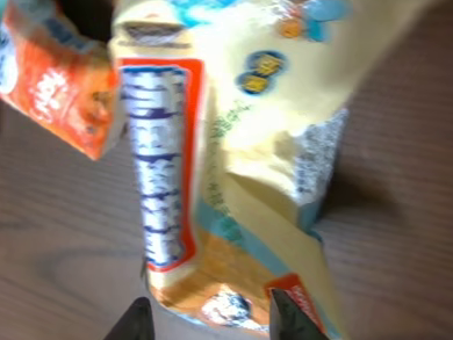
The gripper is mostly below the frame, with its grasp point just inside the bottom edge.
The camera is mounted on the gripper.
the packet located at 48,73 from gripper fingertips ... 0.131 meters
